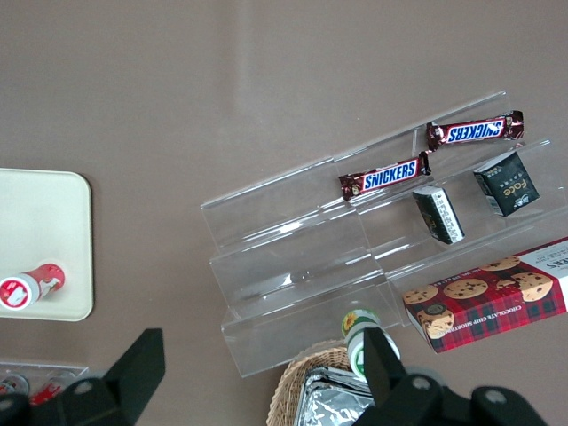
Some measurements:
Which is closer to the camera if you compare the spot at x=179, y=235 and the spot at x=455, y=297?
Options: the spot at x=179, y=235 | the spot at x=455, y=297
the spot at x=455, y=297

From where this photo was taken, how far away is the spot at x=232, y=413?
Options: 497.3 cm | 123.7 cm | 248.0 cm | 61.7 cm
61.7 cm

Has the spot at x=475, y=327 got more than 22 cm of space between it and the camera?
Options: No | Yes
Yes

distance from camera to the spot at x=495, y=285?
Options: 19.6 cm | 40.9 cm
40.9 cm

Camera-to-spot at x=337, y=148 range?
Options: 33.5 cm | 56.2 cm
56.2 cm

